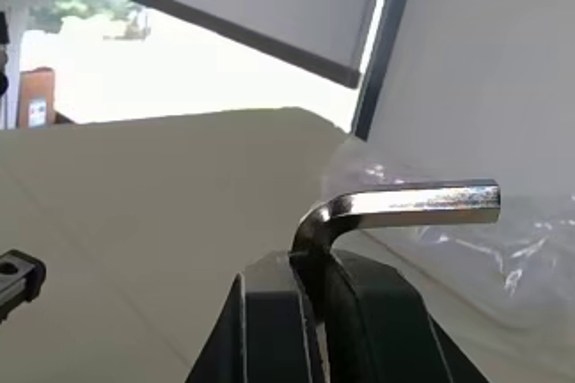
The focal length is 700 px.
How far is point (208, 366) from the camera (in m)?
0.071
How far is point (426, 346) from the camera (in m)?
0.070
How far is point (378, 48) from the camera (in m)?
0.912
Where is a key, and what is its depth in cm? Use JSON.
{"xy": [394, 210], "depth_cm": 9.0}
